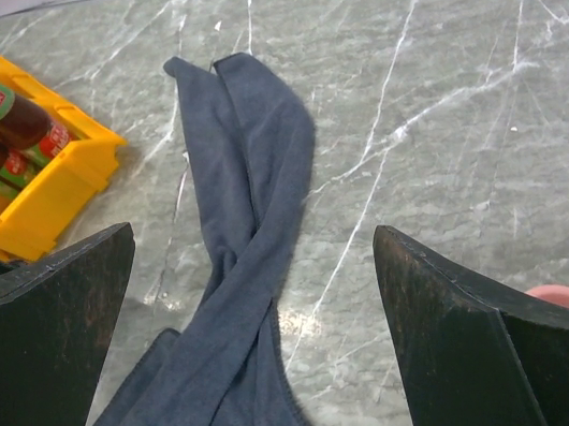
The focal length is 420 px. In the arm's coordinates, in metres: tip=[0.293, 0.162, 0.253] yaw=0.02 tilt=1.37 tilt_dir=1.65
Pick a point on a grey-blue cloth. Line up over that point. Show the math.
Grey-blue cloth: at (208, 383)
Going straight down, the gripper lands at: (349, 334)
Error right in the picture: about -0.116 m
Error up in the picture: about -0.037 m
Picture right, in the arm's axes = (cos(yaw), sin(yaw)) = (cos(0.02), sin(0.02)) = (1.000, 0.020)
Picture up, in the arm's axes = (-sin(yaw), cos(yaw)) = (-0.020, 1.000)
Move = error right * picture right + error up * picture up = -0.116 * (1.000, 0.020) + (-0.037) * (-0.020, 1.000) = (-0.115, -0.039) m
New position = tip + move = (0.293, 0.162) + (-0.115, -0.039) = (0.178, 0.123) m
Distance to move = sqrt((-0.115)^2 + (-0.039)^2) = 0.121 m
Already lined up (within 0.02 m)? 0.121 >= 0.02, so no
